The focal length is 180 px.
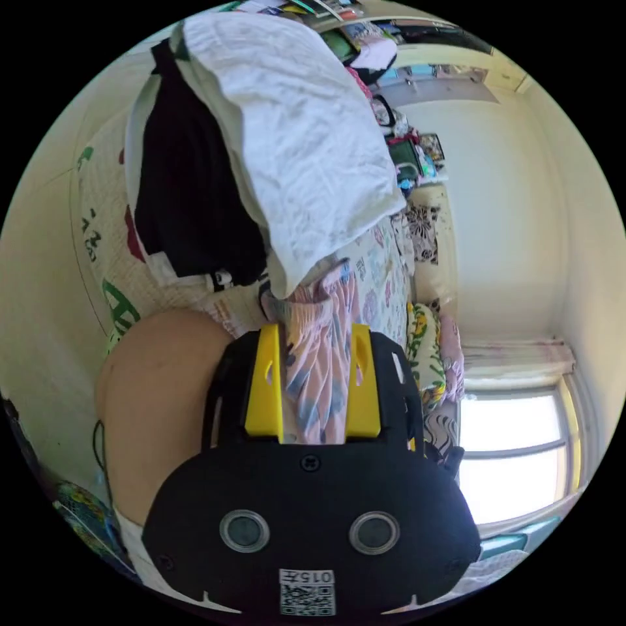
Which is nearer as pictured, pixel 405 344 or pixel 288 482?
pixel 288 482

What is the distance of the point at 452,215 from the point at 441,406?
197.2 centimetres

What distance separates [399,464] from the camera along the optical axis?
1.70 inches

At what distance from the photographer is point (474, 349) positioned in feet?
5.51

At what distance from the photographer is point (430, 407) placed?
1.32 m

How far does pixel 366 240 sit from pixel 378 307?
23.1 cm

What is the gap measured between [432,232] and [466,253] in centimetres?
59.3

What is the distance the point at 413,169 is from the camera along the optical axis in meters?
1.18

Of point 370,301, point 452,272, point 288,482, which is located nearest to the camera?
point 288,482

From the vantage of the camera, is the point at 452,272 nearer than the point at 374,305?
No

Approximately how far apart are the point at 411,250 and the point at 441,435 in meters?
1.60

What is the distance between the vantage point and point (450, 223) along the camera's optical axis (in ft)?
4.98

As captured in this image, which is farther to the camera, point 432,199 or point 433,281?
point 433,281

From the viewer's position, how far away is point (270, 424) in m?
0.06

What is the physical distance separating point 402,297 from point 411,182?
1.23 meters

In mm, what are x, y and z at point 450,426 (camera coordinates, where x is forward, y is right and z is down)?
(1073, 1071, 842)

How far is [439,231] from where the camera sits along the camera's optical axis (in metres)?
1.60

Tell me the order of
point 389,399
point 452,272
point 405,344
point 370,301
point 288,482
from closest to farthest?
point 288,482
point 389,399
point 370,301
point 405,344
point 452,272

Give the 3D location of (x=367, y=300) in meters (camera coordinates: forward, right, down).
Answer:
(0.510, 0.147, -0.057)

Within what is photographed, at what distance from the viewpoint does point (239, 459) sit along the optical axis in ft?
0.15

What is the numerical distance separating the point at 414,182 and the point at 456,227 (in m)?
0.70

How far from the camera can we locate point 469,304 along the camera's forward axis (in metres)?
1.83

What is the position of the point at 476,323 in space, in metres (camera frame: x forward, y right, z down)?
(1.854, 2.115, 0.039)
